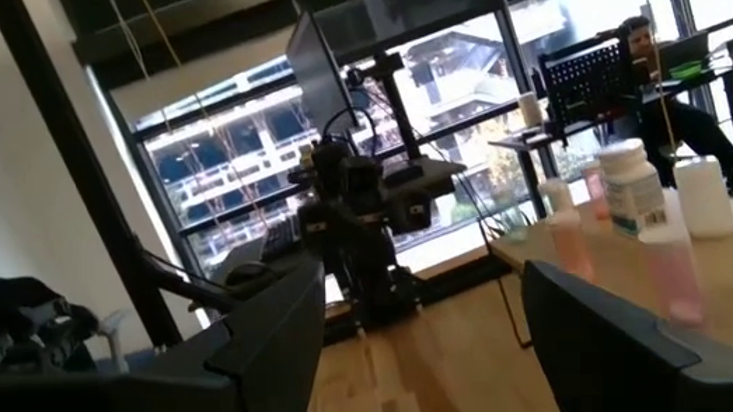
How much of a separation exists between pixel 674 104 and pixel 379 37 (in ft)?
7.160

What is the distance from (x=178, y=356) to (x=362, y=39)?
12.709 feet

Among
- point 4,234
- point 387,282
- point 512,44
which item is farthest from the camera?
point 512,44

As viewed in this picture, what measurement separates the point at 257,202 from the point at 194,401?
12.421ft

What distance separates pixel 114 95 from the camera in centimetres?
354.0

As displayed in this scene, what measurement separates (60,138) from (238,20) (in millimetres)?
3166

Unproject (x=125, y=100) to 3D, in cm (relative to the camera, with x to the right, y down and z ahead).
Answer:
(-184.7, -81.3, 355.0)

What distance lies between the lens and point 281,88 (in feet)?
11.865

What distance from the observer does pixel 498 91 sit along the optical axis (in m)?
3.781

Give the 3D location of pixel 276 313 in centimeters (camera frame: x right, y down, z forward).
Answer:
(-1.5, 1.8, 7.8)

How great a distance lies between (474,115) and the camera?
3.807 m

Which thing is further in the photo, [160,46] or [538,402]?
[160,46]

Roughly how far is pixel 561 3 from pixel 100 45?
143.44 inches

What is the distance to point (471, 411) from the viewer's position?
1.616 feet

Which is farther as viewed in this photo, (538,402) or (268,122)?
(268,122)

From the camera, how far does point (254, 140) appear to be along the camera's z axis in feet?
12.008

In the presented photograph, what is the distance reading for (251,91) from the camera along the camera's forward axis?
360.6cm

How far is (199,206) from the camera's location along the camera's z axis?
12.171 feet

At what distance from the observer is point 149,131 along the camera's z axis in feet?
11.827

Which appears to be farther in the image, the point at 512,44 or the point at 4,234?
the point at 512,44

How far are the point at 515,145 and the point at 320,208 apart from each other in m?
2.107

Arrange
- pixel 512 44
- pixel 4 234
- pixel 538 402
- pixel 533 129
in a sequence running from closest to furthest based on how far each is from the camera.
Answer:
pixel 538 402 → pixel 533 129 → pixel 4 234 → pixel 512 44

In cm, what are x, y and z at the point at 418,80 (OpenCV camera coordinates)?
(43.6, -104.4, 375.9)
